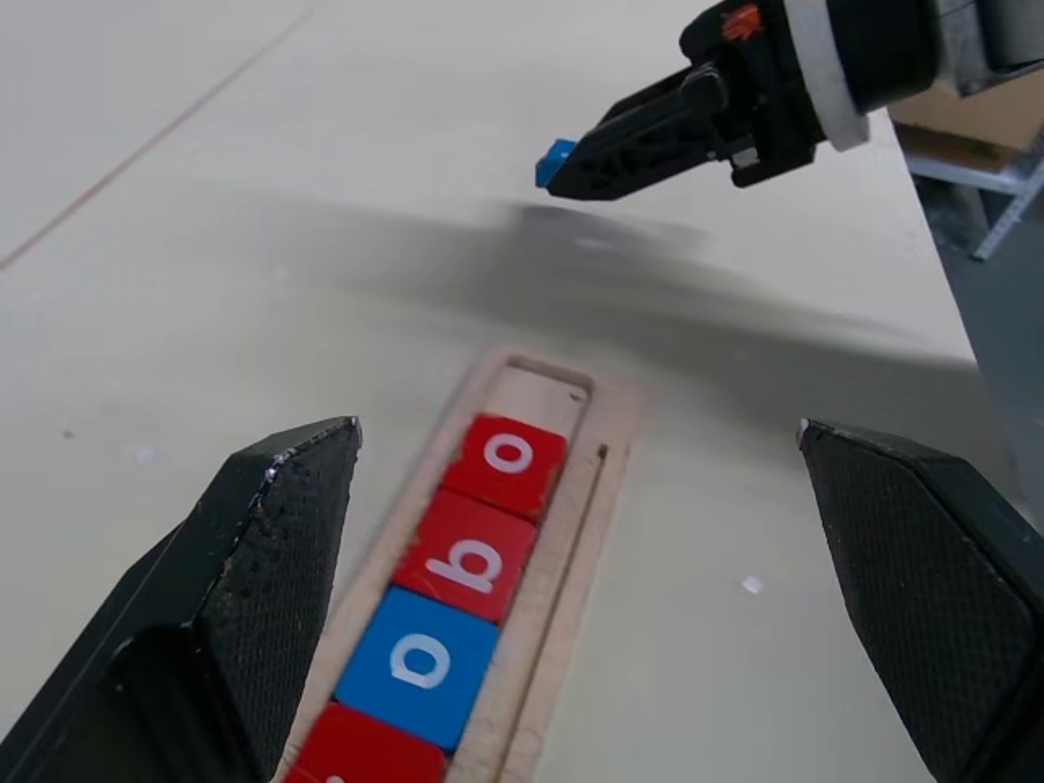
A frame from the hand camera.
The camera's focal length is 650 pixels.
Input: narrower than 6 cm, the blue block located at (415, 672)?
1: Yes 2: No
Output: 1
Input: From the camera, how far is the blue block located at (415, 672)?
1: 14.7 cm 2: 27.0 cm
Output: 1
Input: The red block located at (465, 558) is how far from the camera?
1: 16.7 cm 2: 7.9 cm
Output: 1
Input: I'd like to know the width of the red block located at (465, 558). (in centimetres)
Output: 3.0 cm
